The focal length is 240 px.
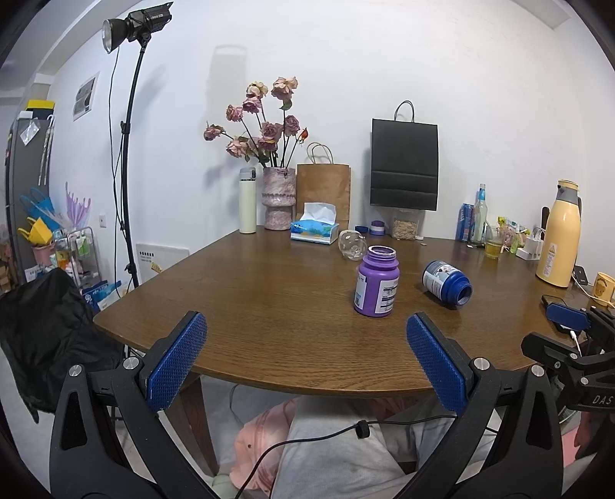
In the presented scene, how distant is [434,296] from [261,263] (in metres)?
0.386

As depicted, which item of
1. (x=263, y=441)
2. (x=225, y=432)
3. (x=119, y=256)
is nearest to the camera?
(x=263, y=441)

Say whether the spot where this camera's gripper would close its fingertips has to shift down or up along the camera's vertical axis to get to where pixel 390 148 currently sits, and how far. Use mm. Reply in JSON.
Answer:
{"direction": "up", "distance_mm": 375}

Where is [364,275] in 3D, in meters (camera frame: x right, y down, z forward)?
(0.084, 0.044, 0.332)

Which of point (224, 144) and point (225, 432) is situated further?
point (224, 144)

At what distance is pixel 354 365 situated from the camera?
0.781 feet

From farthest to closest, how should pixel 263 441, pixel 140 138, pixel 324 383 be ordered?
pixel 140 138 → pixel 263 441 → pixel 324 383

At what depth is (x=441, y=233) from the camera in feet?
3.012

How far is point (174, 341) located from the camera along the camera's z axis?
0.077m

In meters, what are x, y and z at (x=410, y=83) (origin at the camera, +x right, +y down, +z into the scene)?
(0.439, -0.677, 0.760)

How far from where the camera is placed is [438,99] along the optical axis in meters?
0.757

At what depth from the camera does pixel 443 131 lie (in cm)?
79.6

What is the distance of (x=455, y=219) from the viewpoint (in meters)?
0.891

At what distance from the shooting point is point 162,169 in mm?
1008

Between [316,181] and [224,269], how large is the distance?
53.1cm

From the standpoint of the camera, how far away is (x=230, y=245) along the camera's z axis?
2.204 feet

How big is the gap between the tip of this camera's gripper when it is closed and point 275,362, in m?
0.152

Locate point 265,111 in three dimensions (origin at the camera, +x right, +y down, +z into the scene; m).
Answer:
(-0.170, -0.562, 0.881)

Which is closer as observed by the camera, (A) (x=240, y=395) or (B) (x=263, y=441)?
(B) (x=263, y=441)

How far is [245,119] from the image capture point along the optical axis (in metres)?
0.891

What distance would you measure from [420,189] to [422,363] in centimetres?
79.7

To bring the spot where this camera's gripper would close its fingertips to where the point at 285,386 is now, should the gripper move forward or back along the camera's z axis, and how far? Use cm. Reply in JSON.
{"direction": "forward", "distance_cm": 7.9}

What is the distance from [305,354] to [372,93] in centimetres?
96.2

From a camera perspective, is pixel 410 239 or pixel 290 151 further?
pixel 290 151

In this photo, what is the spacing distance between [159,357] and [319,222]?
70.0 centimetres

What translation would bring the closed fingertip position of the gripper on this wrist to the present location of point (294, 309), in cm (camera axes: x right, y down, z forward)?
(-1.8, 6.6, 22.6)

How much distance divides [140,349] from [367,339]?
30.1 cm
